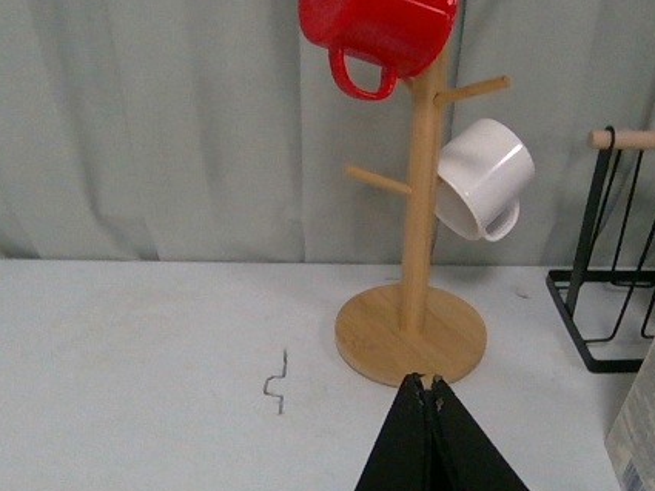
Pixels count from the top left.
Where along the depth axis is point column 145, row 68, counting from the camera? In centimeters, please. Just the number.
48.6
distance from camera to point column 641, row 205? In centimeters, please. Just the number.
52.6
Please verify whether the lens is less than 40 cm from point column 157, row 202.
no
